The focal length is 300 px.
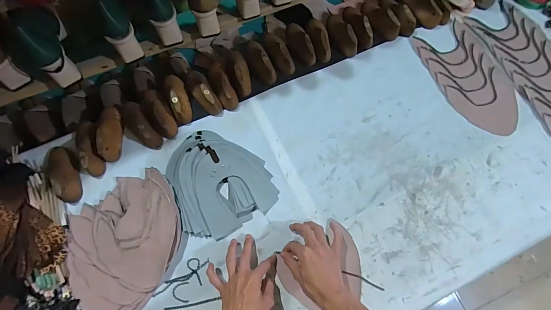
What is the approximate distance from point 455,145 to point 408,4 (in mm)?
408

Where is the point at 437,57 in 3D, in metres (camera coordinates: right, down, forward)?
(0.425, -0.256, 0.769)

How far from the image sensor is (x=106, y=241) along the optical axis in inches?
23.39

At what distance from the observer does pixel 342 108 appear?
733mm

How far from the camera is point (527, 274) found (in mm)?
1308

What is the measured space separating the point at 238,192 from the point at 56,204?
0.387 m

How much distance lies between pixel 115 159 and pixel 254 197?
0.333 m

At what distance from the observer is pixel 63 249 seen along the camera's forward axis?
589 mm

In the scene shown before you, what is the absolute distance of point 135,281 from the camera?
0.581 metres

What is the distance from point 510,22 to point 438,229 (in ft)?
2.099

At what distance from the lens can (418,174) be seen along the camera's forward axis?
0.667 metres

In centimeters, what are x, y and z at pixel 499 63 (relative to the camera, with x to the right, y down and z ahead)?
(58.0, -23.7, 76.0)

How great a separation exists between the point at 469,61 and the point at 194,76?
0.708m

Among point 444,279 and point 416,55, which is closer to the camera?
point 444,279

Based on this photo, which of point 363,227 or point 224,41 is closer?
point 363,227

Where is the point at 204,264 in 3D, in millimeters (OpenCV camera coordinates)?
(-145, 222, 604)

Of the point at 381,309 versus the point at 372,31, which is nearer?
the point at 381,309

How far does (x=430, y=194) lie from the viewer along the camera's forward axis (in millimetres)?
648

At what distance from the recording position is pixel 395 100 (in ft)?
2.395

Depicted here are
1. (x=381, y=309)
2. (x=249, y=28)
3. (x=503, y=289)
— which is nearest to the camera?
(x=381, y=309)

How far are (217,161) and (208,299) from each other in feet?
0.889

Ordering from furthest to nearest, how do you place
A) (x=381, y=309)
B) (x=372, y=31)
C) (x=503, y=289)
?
(x=503, y=289) > (x=372, y=31) > (x=381, y=309)

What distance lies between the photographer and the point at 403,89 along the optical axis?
0.736 meters
